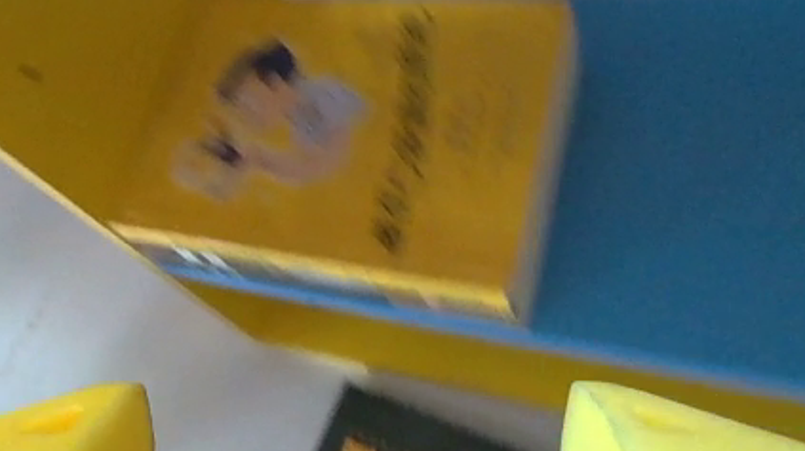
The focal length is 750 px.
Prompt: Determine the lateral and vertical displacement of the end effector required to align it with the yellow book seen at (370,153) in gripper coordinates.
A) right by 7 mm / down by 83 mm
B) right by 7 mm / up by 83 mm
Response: A)

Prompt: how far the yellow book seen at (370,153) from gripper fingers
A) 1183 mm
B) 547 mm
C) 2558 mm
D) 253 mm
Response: D)

